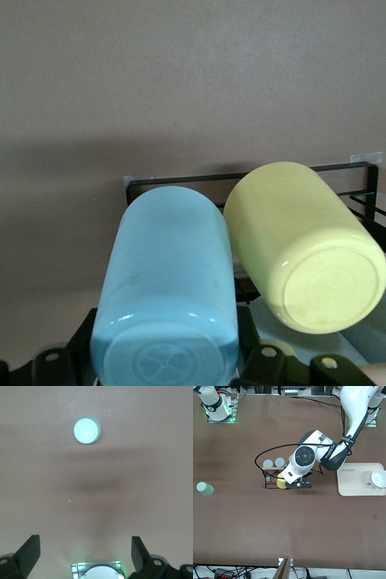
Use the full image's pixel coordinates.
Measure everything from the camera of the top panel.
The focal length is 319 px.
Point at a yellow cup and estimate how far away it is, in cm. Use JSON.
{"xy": [302, 242], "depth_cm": 13.5}
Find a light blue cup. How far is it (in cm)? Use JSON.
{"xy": [164, 295], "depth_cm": 11.8}
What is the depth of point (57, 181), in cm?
28.2
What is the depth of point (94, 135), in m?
0.27
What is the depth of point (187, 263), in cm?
13.4
